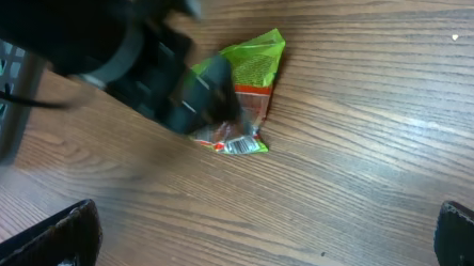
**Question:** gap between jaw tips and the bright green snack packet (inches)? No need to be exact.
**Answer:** 12 inches

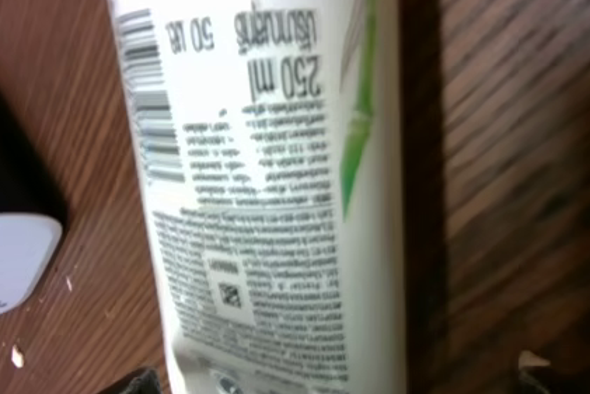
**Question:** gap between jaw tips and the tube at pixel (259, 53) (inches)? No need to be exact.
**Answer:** 3 inches

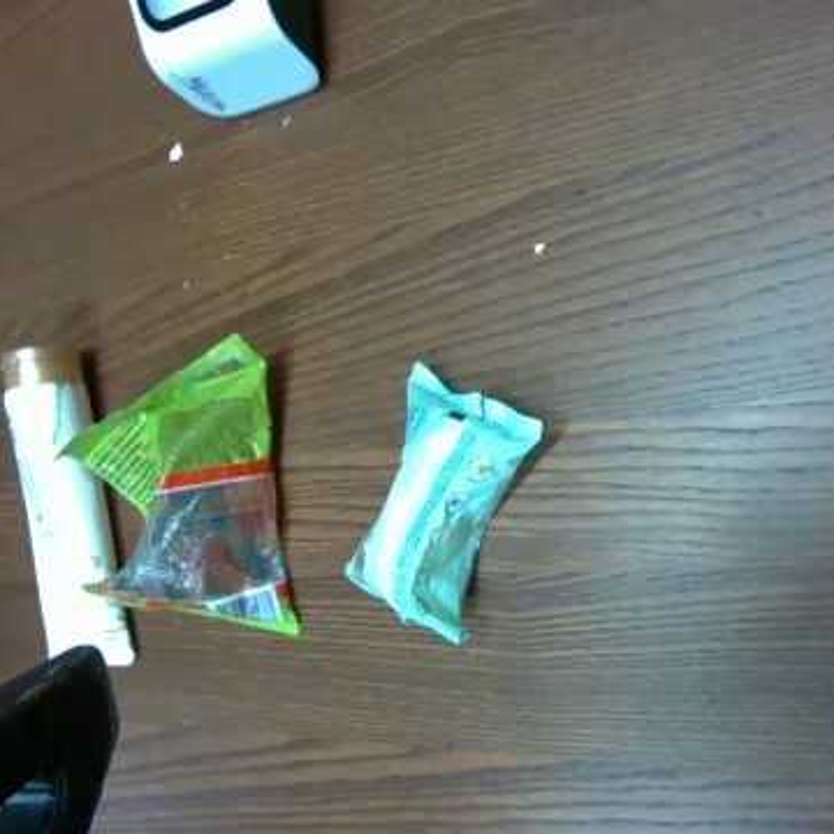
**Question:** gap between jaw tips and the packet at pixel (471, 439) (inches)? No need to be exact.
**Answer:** 10 inches

